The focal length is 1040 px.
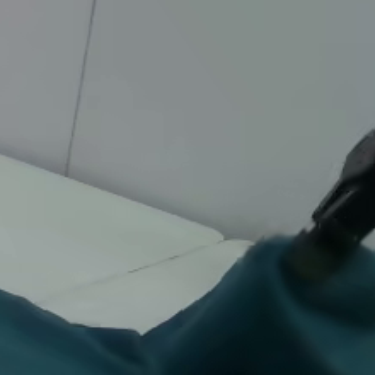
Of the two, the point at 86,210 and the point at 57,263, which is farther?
the point at 86,210

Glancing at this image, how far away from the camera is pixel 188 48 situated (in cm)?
95.9

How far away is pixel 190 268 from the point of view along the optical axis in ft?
2.695

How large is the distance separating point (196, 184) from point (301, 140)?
0.111 metres

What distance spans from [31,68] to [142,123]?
0.137 meters

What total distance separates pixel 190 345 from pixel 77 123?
1.571 ft

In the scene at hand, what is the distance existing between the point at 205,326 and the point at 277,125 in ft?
1.258

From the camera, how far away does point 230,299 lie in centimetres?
56.2

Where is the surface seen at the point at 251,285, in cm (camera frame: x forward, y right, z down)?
(55.0, 3.4, 5.2)

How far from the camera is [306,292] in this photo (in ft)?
1.790

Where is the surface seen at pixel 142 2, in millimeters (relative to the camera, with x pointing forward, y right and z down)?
(974, -42, -174)

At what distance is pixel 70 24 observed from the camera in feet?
3.323

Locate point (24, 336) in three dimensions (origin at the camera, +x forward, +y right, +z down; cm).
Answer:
(61.0, -9.6, 8.8)

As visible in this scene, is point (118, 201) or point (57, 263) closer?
point (57, 263)

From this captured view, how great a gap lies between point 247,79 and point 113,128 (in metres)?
0.149

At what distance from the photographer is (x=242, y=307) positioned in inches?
21.89

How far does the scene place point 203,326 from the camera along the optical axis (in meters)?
0.577

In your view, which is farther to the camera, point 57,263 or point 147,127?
point 147,127

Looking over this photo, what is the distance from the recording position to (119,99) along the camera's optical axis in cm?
99.9

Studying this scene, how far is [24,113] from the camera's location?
1050mm

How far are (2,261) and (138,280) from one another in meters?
0.101
